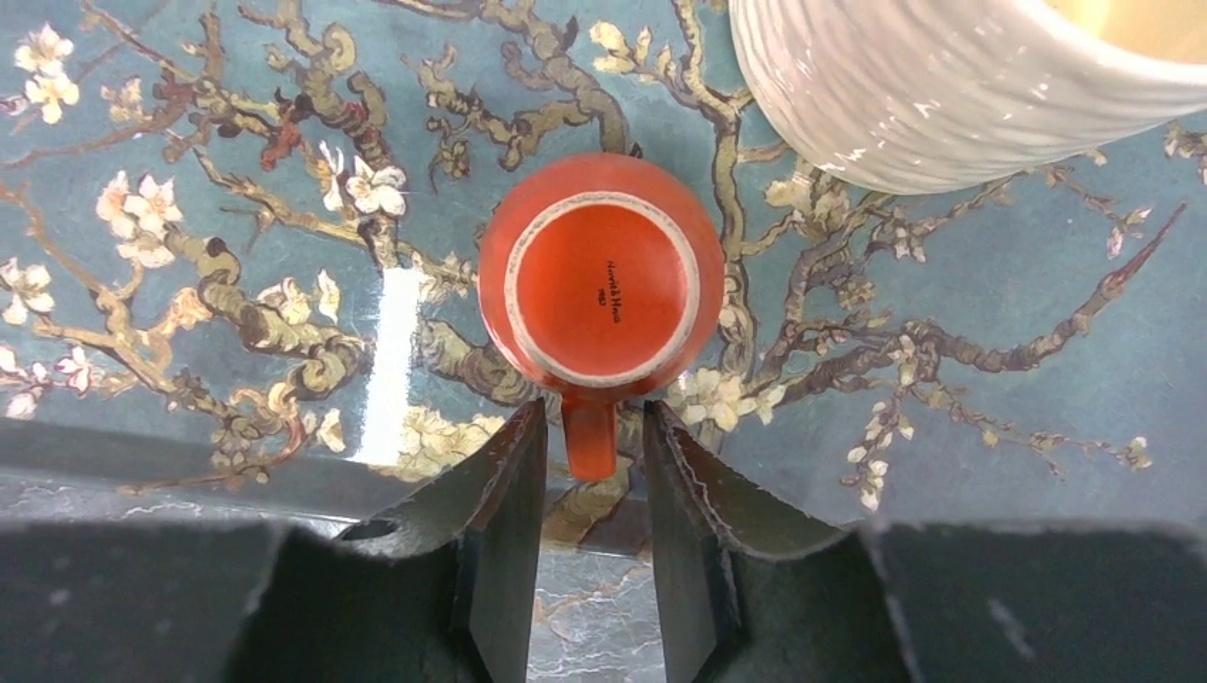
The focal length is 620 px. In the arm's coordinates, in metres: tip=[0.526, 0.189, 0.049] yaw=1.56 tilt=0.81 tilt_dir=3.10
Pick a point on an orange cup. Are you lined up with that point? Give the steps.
Orange cup: pixel (601, 271)
Going straight down, the gripper lands at: (593, 412)
Gap right in the image: about 0.001 m
Gap up in the image: about 0.033 m
Image right, in the arm's axes = (cos(yaw), sin(yaw)) = (cos(1.56), sin(1.56)) = (0.011, 1.000)
Image up, in the arm's axes = (-sin(yaw), cos(yaw)) = (-1.000, 0.011)
Move = gap right * image right + gap up * image up = 0.001 * (0.011, 1.000) + 0.033 * (-1.000, 0.011) = (-0.033, 0.001) m
Goal = tip + move = (0.526, 0.189) + (-0.033, 0.001) = (0.493, 0.190) m
Length of the move = sqrt((-0.033)^2 + 0.001^2) = 0.033 m
Lined up (within 0.02 m)? 0.033 >= 0.02, so no
